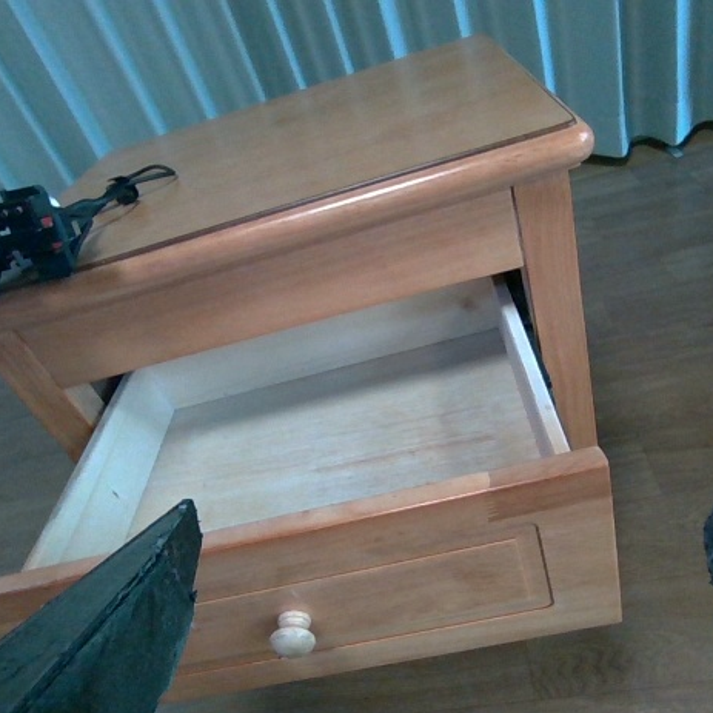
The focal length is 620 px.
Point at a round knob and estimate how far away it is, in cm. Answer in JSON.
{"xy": [293, 639], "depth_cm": 33.1}
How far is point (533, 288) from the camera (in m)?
0.439
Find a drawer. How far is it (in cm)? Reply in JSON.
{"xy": [382, 476], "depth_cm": 46.5}
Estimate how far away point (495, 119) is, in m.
0.420
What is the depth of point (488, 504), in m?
0.296
